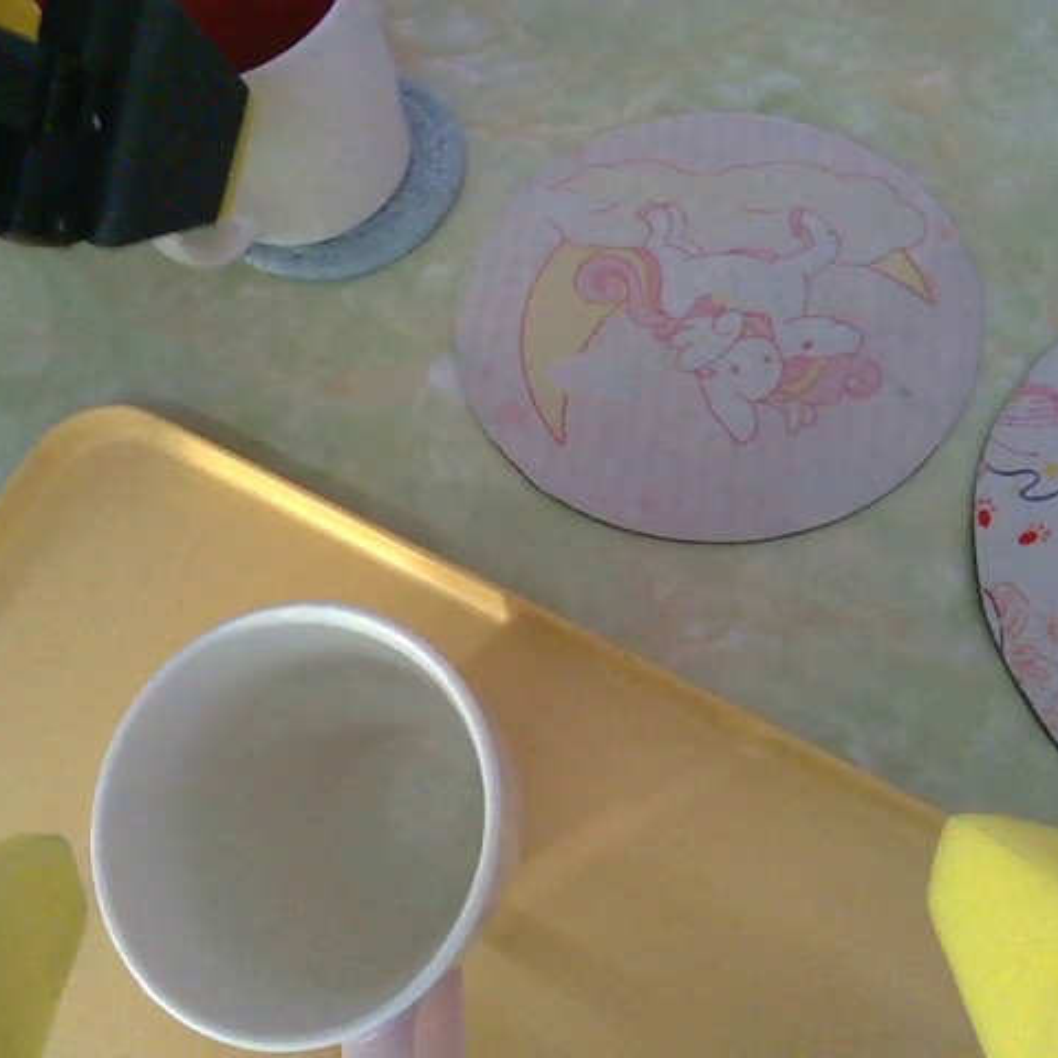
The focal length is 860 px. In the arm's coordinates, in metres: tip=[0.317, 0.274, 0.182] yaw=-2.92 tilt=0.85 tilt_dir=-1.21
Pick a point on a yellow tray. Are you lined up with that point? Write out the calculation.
Yellow tray: pixel (715, 898)
Spot straight below the gripper: (596, 885)
Error right in the picture ≈ 0.032 m
Error up in the picture ≈ -0.003 m
Picture right, in the arm's axes = (cos(yaw), sin(yaw)) = (cos(-2.92), sin(-2.92)) = (-0.976, -0.220)
Picture up, in the arm's axes = (-sin(yaw), cos(yaw)) = (0.220, -0.976)
Move = error right * picture right + error up * picture up = 0.032 * (-0.976, -0.220) + (-0.003) * (0.220, -0.976) = (-0.032, -0.004) m
Goal = tip + move = (0.317, 0.274) + (-0.032, -0.004) = (0.285, 0.270) m
Length of the move = sqrt((-0.032)^2 + (-0.004)^2) = 0.032 m
Lined up (within 0.02 m)? 0.032 >= 0.02, so no
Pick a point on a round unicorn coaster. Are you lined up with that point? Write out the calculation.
Round unicorn coaster: pixel (719, 318)
Spot straight below the gripper: (596, 885)
Error right in the picture ≈ 0.055 m
Error up in the picture ≈ 0.184 m
Picture right, in the arm's axes = (cos(yaw), sin(yaw)) = (cos(-2.92), sin(-2.92)) = (-0.976, -0.220)
Picture up, in the arm's axes = (-sin(yaw), cos(yaw)) = (0.220, -0.976)
Move = error right * picture right + error up * picture up = 0.055 * (-0.976, -0.220) + 0.184 * (0.220, -0.976) = (-0.013, -0.192) m
Goal = tip + move = (0.317, 0.274) + (-0.013, -0.192) = (0.304, 0.082) m
Length of the move = sqrt((-0.013)^2 + (-0.192)^2) = 0.192 m
Lined up (within 0.02 m)? 0.192 >= 0.02, so no
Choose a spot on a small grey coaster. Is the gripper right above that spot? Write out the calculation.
Small grey coaster: pixel (430, 186)
Spot straight below the gripper: (596, 885)
Error right in the picture ≈ -0.049 m
Error up in the picture ≈ 0.257 m
Picture right, in the arm's axes = (cos(yaw), sin(yaw)) = (cos(-2.92), sin(-2.92)) = (-0.976, -0.220)
Picture up, in the arm's axes = (-sin(yaw), cos(yaw)) = (0.220, -0.976)
Move = error right * picture right + error up * picture up = -0.049 * (-0.976, -0.220) + 0.257 * (0.220, -0.976) = (0.104, -0.240) m
Goal = tip + move = (0.317, 0.274) + (0.104, -0.240) = (0.421, 0.034) m
Length of the move = sqrt(0.104^2 + (-0.240)^2) = 0.262 m
Lined up (within 0.02 m)? 0.262 >= 0.02, so no
